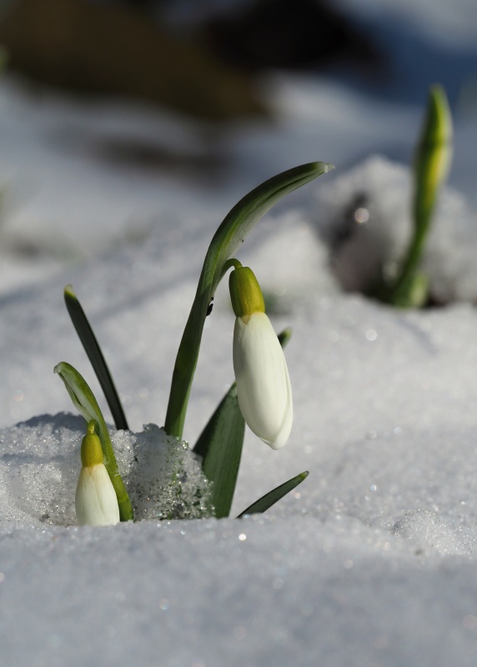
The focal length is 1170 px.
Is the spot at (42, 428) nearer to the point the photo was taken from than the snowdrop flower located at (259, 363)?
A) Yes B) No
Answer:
B
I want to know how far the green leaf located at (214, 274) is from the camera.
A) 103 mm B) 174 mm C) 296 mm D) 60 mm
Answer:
B
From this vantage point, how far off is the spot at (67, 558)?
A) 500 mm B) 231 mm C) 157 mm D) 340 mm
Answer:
C
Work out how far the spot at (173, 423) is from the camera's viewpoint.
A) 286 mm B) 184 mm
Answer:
B
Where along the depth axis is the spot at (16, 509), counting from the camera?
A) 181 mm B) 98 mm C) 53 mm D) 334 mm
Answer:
A
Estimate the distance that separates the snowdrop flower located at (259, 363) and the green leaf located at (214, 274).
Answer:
18 mm
